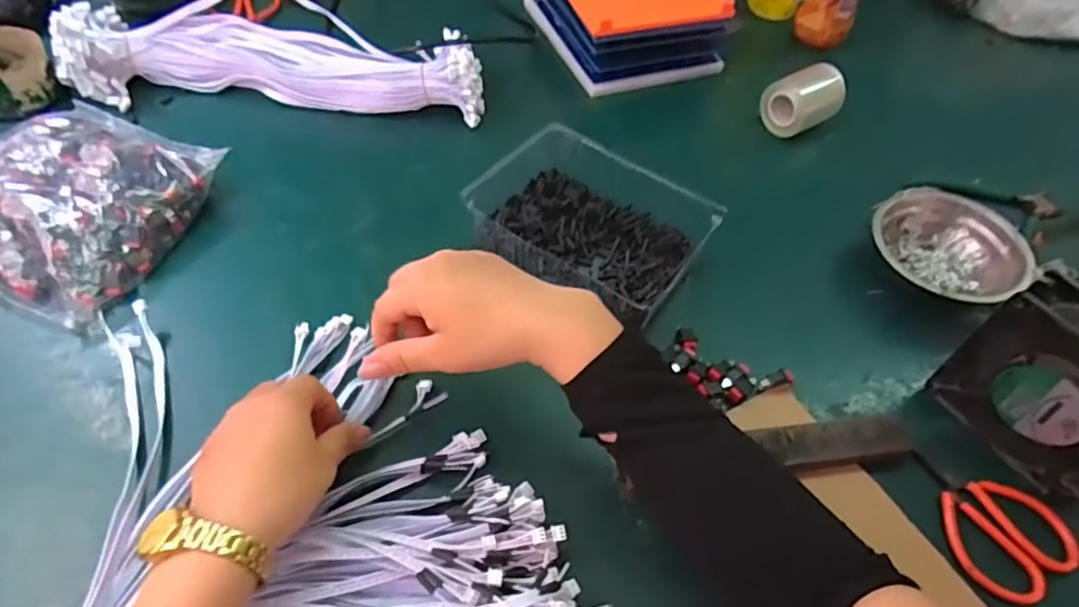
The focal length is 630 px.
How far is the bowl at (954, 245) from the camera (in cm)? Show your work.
Opposite edges: (872, 219), (1038, 275)
True size ≈ 15.6 cm
Size in pixels = sqrt((1038 - 872)^2 + (275 - 219)^2) = 175 px
Distance = focal length * true size / size in pixels = 630 * 15.6 / 175 = 56.2 cm
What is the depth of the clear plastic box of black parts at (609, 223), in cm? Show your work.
Opposite edges: (489, 167), (688, 271)
True size ≈ 19.2 cm
Size in pixels = sqrt((688 - 489)^2 + (271 - 167)^2) = 225 px
Distance = focal length * true size / size in pixels = 630 * 19.2 / 225 = 53.8 cm
